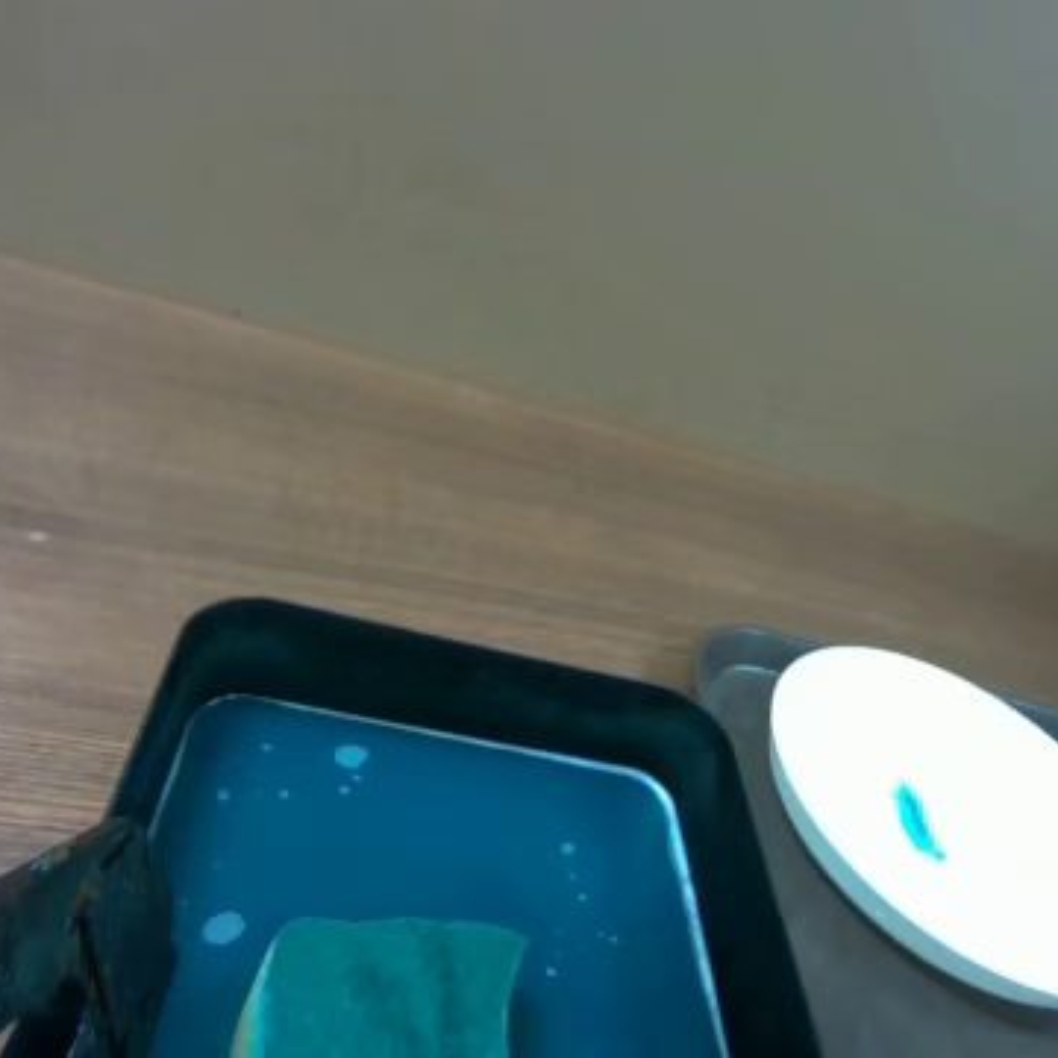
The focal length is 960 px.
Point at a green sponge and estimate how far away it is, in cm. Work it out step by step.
Pixel: (377, 988)
Opposite edges: (254, 988), (509, 988)
Span in the image = 509 − 254 = 255 px
Actual span ≈ 6.1 cm
Distance from the camera = focal length × actual span / span in the image = 960 × 6.1 / 255 = 23.0 cm
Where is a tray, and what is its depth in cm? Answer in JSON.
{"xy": [891, 1009], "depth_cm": 32.1}
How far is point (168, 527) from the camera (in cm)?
38.5
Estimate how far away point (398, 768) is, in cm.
32.3
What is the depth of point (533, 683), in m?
0.334
